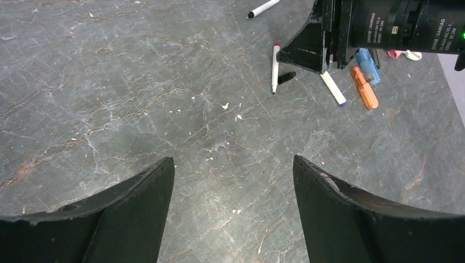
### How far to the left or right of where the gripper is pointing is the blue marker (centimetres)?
Just about 24.8 centimetres right.

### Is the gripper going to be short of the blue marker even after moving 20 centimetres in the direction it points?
yep

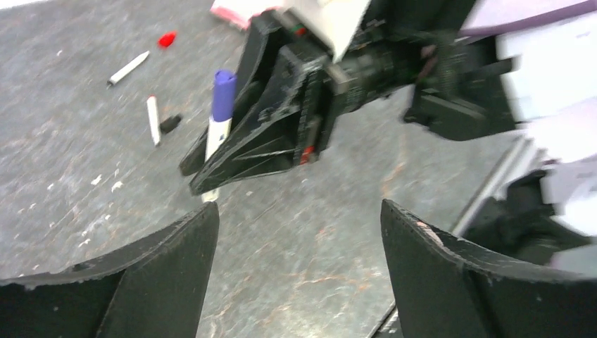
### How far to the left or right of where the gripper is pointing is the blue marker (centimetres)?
Just about 4.2 centimetres left.

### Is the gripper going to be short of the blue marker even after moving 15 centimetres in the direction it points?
nope

